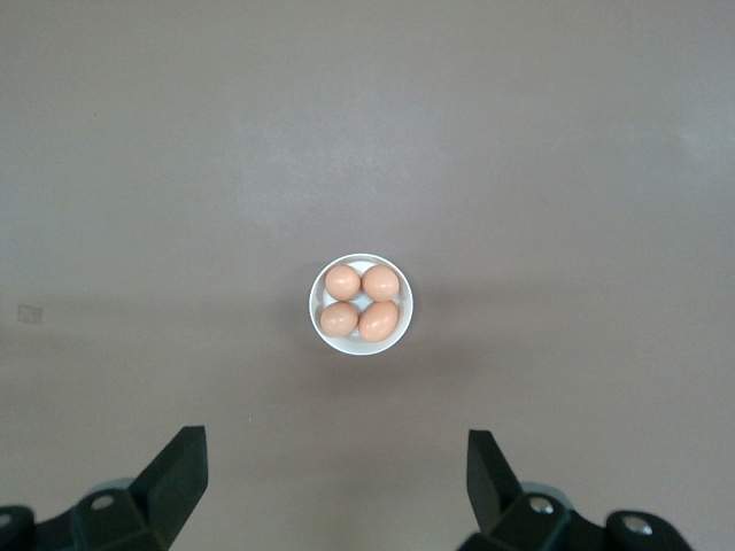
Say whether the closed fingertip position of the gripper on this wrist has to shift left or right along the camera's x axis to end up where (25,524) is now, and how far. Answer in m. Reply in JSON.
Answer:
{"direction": "left", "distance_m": 0.075}

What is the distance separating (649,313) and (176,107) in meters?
0.644

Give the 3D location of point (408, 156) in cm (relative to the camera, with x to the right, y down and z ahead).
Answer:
(4.6, -14.6, 53.9)

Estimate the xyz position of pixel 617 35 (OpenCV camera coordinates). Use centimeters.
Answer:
(29.6, -29.1, 52.7)

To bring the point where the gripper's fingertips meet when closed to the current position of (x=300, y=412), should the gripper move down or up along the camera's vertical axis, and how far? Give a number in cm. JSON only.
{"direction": "down", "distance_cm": 11.6}

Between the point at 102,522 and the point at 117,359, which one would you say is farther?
the point at 117,359

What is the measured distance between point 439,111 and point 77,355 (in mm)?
545

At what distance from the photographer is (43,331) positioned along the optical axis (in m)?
0.555

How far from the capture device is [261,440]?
57.9 cm

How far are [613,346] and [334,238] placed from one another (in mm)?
387

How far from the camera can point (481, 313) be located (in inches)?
22.23

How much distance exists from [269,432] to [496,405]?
0.299m

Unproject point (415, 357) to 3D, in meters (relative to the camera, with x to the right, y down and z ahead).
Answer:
(0.057, 0.103, 0.570)

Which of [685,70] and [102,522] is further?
[685,70]

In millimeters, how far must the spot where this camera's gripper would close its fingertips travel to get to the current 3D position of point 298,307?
403

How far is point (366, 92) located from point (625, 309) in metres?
0.425

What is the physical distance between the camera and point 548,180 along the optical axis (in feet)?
1.792

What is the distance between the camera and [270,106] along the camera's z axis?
20.78 inches

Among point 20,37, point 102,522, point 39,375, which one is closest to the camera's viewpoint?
point 102,522

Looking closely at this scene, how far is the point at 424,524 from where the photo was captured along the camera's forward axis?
59.9cm

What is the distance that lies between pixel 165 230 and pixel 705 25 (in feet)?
2.282

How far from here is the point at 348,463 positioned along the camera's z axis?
1.921ft

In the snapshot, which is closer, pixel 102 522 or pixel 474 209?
pixel 102 522

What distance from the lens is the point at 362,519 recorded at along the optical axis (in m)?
0.596

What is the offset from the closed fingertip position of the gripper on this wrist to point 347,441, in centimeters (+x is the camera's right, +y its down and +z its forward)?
(-1.9, 15.6, 41.8)

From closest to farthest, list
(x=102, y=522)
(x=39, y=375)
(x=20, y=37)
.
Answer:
1. (x=102, y=522)
2. (x=20, y=37)
3. (x=39, y=375)

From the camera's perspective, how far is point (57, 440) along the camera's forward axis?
572 millimetres
